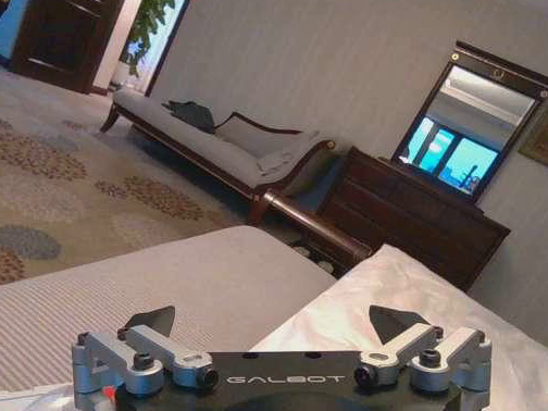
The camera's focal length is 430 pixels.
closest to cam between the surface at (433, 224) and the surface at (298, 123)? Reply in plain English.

The nearer to the camera, of the surface at (433, 224) and the surface at (298, 123), is the surface at (433, 224).

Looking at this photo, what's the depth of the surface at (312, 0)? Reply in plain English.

The scene depth at the surface at (312, 0) is 3.54 m.

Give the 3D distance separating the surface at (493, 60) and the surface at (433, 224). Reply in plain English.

As the crow flies, the surface at (493, 60) to the surface at (433, 224) is 1.27 m.

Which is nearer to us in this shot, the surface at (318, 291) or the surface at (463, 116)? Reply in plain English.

Between the surface at (318, 291) and the surface at (463, 116), the one closer to the camera is the surface at (318, 291).

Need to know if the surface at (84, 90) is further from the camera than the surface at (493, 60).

yes

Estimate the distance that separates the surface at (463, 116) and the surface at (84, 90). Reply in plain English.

From the surface at (463, 116) to the surface at (84, 90) it is 3.55 m.

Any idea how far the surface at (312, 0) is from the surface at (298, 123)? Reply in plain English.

As the crow flies, the surface at (312, 0) to the surface at (298, 123) is 0.99 m.

